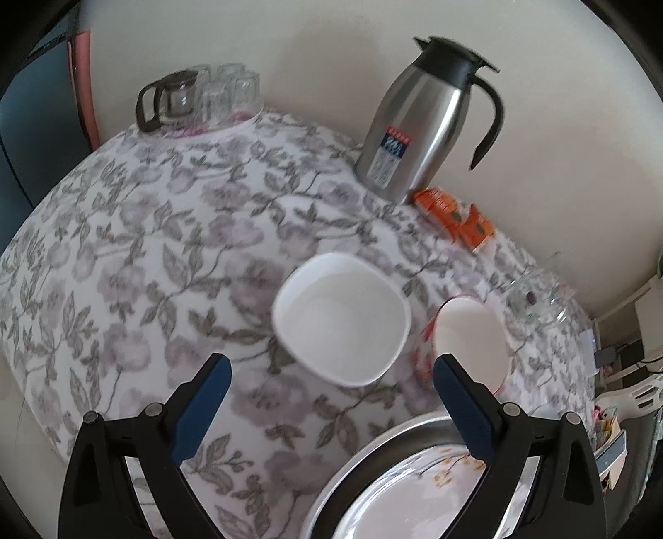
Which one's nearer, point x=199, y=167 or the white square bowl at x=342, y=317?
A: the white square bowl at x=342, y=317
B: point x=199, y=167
A
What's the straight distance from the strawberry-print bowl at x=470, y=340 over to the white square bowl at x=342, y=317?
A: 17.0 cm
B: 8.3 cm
A
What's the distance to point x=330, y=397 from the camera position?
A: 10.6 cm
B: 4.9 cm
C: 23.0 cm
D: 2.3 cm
C
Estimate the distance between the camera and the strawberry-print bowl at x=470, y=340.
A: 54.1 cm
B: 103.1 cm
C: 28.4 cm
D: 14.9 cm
C
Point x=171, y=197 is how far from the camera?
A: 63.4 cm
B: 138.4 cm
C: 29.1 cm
C
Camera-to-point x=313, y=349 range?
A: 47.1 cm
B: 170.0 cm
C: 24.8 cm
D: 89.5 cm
C
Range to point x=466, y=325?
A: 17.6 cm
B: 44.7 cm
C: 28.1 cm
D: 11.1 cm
C
